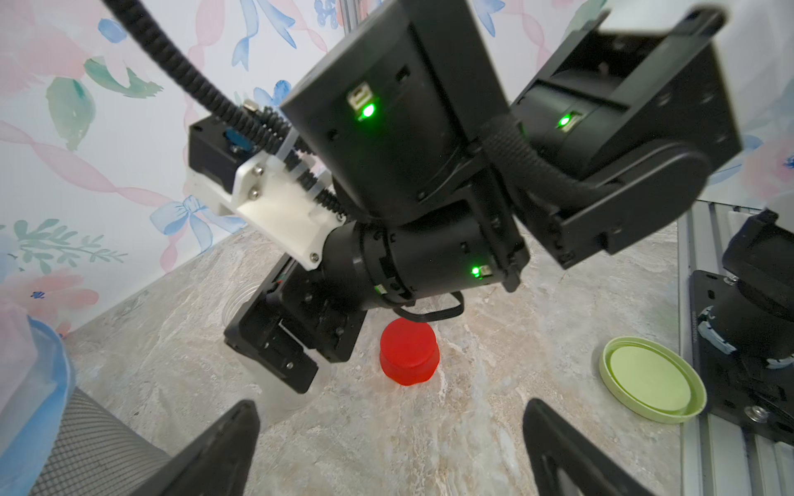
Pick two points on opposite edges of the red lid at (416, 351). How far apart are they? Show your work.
Actual span: about 6.6 cm
Edge pixels: (380, 350), (439, 353)
Apparent span = sqrt((439 - 380)^2 + (353 - 350)^2) = 59 px
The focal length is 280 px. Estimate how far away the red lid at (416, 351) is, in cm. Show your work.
Depth = focal length * actual span / apparent span = 280 * 6.6 / 59 = 31.3 cm
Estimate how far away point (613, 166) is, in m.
0.100
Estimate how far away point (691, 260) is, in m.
0.392
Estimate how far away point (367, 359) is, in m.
0.339
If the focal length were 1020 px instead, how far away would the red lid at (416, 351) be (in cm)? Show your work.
Depth = focal length * actual span / apparent span = 1020 * 6.6 / 59 = 114.1 cm
